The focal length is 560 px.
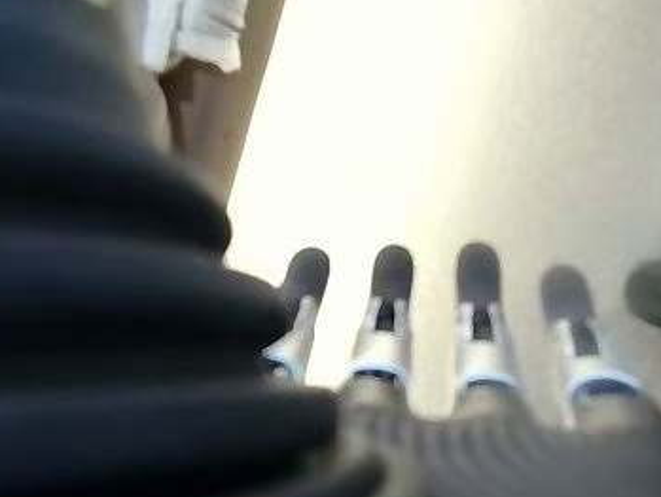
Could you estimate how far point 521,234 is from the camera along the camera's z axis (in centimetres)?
56.7

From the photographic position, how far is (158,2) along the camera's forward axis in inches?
19.55

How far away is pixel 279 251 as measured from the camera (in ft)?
2.115

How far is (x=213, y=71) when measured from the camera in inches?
21.11
